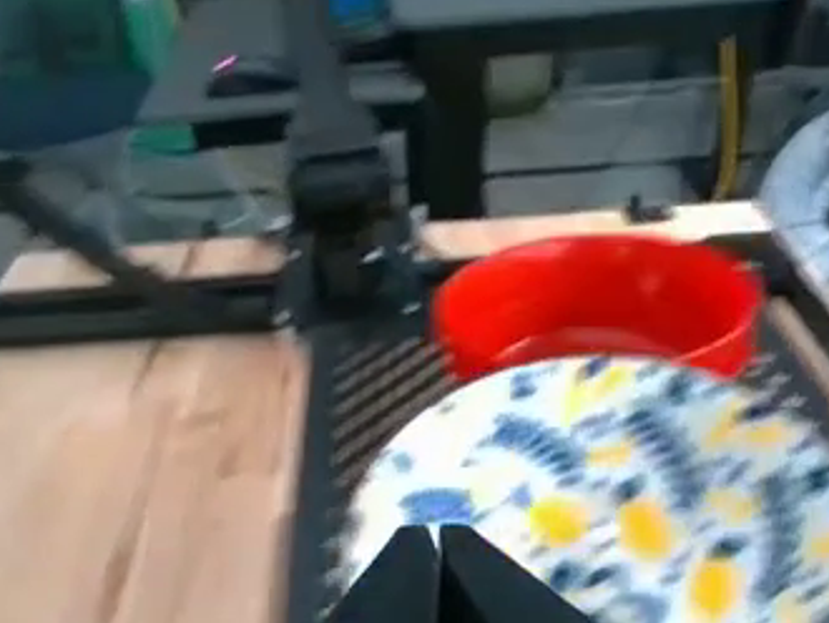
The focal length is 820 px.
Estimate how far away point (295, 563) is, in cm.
29.9
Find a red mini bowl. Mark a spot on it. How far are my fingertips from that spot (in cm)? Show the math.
Where the fingertips would meet: at (444, 560), depth ≈ 10.9 cm
Red mini bowl: at (596, 292), depth ≈ 36.7 cm
Ahead = object depth - fingertip depth = 36.7 - 10.9 = 25.8 cm
Right of the fingertips ≈ 9.4 cm
Down from the fingertips ≈ -7.7 cm
Total distance = sqrt(ahead^2 + right^2 + down^2) = sqrt(25.8^2 + 9.4^2 + (-7.7)^2) = 28.5 cm
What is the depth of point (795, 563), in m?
0.200
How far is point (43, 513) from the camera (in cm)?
55.8
